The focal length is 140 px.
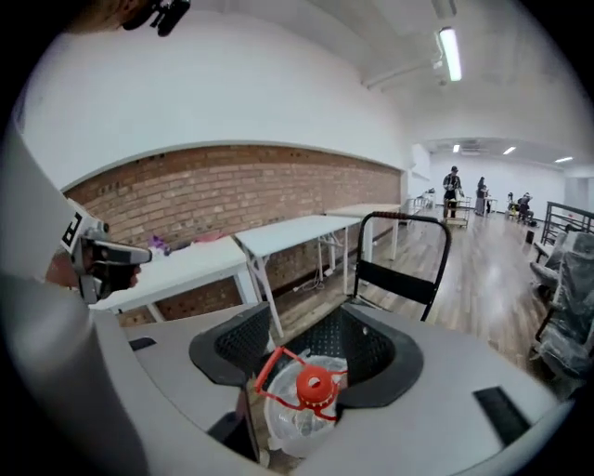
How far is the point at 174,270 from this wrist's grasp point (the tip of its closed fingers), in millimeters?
658

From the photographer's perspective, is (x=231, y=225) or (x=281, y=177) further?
(x=281, y=177)

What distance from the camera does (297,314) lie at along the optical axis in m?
1.138

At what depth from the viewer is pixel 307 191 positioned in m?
1.407

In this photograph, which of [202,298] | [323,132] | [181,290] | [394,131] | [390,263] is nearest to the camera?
[181,290]

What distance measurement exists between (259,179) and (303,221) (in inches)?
20.15

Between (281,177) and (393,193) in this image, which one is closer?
(281,177)

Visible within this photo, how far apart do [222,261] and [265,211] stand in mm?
734

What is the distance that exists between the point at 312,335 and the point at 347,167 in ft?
6.163

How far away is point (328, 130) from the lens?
1.250 m

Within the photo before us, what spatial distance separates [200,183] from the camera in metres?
0.851

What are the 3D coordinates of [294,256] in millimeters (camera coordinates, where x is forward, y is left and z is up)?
(1443, 73, -198)

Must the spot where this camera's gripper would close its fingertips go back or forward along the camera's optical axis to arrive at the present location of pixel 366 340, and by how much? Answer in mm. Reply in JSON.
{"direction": "back", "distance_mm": 44}

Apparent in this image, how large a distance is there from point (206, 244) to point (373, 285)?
1.542m

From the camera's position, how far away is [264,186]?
114.2cm

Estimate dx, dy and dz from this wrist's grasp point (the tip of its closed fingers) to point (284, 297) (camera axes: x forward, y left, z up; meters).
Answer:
(1.260, 0.170, -0.572)

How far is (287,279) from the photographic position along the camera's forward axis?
143.8cm

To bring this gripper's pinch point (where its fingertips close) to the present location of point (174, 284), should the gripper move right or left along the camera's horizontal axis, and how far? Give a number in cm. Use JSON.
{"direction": "left", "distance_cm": 47.1}

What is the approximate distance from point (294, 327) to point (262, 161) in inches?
55.08

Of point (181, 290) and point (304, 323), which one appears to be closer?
point (181, 290)

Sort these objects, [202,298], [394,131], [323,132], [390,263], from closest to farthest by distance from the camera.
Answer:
[202,298] → [323,132] → [390,263] → [394,131]

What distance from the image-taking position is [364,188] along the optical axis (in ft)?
6.592

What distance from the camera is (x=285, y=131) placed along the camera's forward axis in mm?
1005

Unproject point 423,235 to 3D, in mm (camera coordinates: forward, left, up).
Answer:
(2366, -2524, 30)

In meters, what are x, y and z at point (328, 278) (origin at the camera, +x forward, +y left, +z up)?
(1.605, -0.312, -0.489)

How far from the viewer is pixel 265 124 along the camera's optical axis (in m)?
0.901

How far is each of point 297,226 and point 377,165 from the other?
2.136 metres
